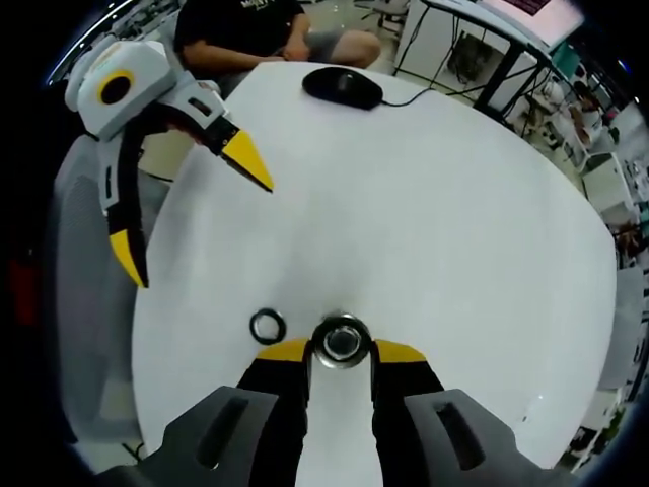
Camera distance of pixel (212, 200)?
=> Depth: 8.1 inches.
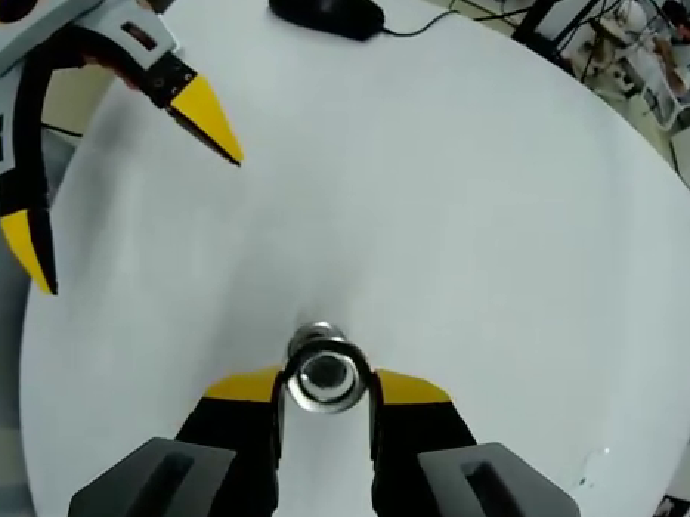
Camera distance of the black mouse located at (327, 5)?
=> Depth: 8.3 inches.
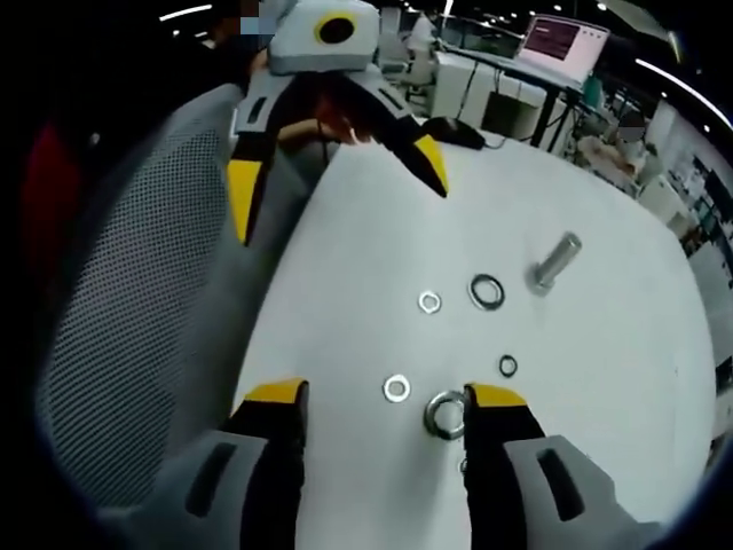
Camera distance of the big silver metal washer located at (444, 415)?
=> Depth: 5.7 inches.
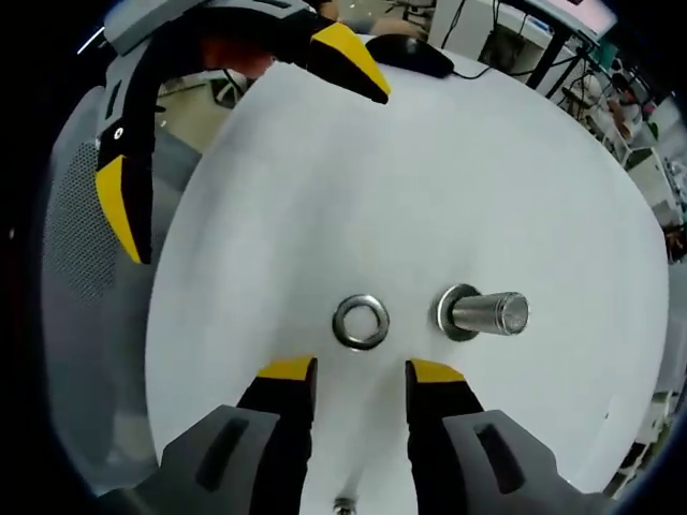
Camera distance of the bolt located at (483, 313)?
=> Depth: 3.5 inches.
